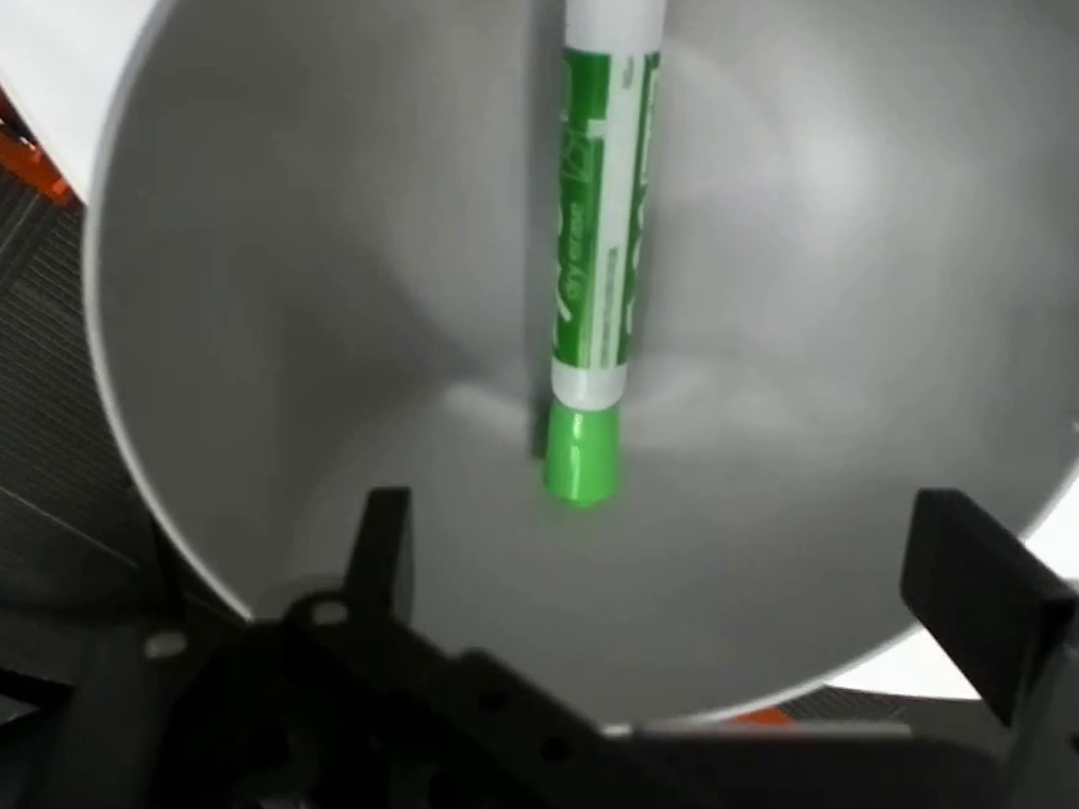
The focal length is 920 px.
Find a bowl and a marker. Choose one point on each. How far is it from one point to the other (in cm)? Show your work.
Bowl: pixel (878, 343), depth ≈ 19.8 cm
Marker: pixel (602, 234), depth ≈ 18.3 cm
Gap across the image ≈ 6.5 cm
Depth gap = 19.8 − 18.3 = 1.5 cm
Straight-line distance = √(gap across the image² + depth gap²) = √(6.5² + 1.5²) = 6.7 cm
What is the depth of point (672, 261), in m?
0.210
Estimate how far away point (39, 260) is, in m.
1.010
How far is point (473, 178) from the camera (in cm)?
20.1
